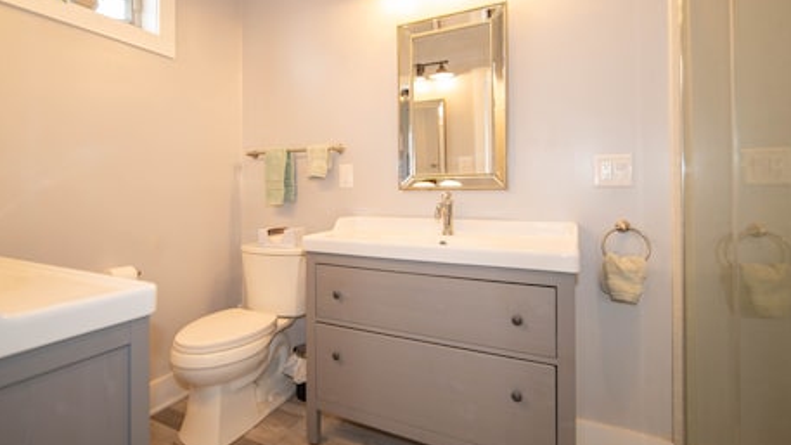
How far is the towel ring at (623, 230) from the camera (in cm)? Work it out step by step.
Endpoints: (600, 245), (651, 245)
Real size ≈ 19.4 cm
Size in pixels = 651 − 600 = 51 px
Focal length ≈ 380 px
Depth = focal length × real size / size in pixels = 380 × 19.4 / 51 = 144.5 cm
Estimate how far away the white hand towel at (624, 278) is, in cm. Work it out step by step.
Endpoints: (624, 255), (624, 303)
Real size ≈ 17.4 cm
Size in pixels = 303 − 255 = 48 px
Depth = focal length × real size / size in pixels = 380 × 17.4 / 48 = 137.7 cm
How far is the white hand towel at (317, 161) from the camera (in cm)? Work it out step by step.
Endpoints: (318, 145), (318, 178)
Real size ≈ 17.6 cm
Size in pixels = 178 − 145 = 33 px
Depth = focal length × real size / size in pixels = 380 × 17.6 / 33 = 202.7 cm
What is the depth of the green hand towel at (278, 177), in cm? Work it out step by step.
Endpoints: (279, 149), (281, 206)
Real size ≈ 31.7 cm
Size in pixels = √((281 − 279)² + (206 − 149)²) = 57 px
Depth = focal length × real size / size in pixels = 380 × 31.7 / 57 = 211.3 cm
